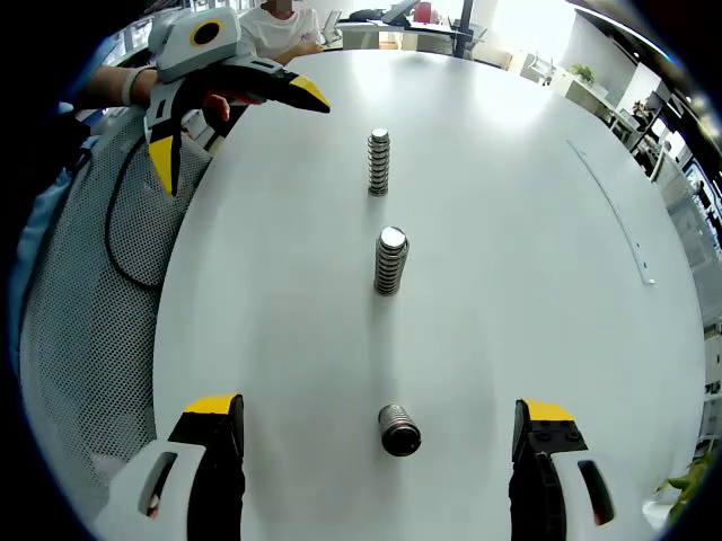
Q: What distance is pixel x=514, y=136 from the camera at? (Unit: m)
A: Roughly 0.240 m from the viewpoint.
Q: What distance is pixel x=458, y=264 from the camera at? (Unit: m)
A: Roughly 0.166 m from the viewpoint.
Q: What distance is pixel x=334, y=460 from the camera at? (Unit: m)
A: Roughly 0.118 m from the viewpoint.
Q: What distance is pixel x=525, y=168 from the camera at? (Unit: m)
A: Roughly 0.213 m from the viewpoint.
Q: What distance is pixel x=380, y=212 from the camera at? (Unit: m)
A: Roughly 0.181 m from the viewpoint.
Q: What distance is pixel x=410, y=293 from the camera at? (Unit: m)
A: Roughly 0.157 m from the viewpoint.
